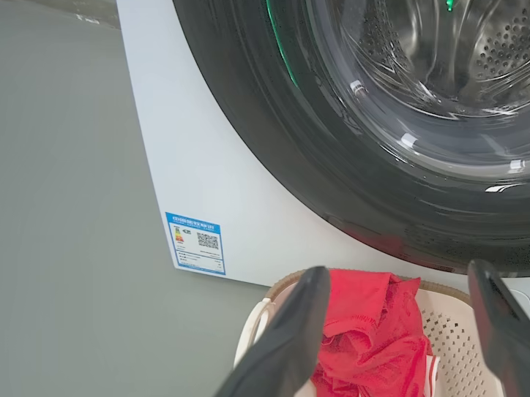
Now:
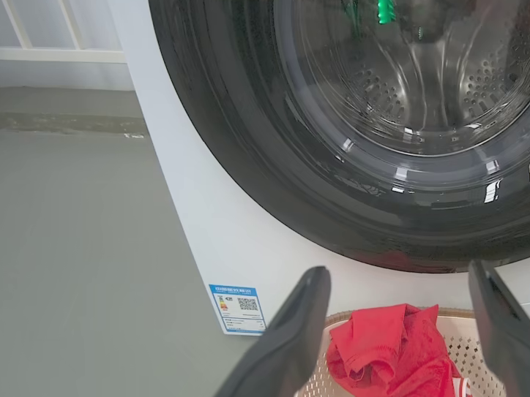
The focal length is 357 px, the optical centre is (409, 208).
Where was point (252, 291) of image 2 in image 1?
[216, 228]
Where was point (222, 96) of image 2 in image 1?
out of view
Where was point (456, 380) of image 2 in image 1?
[429, 358]
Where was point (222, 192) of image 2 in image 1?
[202, 112]
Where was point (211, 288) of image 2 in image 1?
[168, 216]
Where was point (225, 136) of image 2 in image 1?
[222, 44]
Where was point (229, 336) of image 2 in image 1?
[180, 271]
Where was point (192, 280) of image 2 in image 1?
[143, 201]
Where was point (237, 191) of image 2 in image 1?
[221, 114]
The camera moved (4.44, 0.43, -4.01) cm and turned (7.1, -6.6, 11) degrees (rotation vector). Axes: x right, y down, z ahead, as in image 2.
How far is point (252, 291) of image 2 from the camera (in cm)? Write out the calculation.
In image 1: (216, 228)
Lens distortion: small
With the camera's turn undone = (216, 228) rotated by (-7.1, 6.6, -11) degrees = (274, 302)
Disparity in x = 274 − 252 = 22 px
Pixels from centre = 274 − 409 = -135 px
Depth = (focal length × move right − pixels from centre × move ahead) / disparity = (357 × 4.44 − (-135) × (-4.01)) / 22 = (1585.08 − 541.35) / 22 = 1043.73 / 22 = 47.4 cm
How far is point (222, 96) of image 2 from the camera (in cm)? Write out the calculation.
In image 1: out of view, so can't triangulate
Depth by eye ≈ 30.6 cm
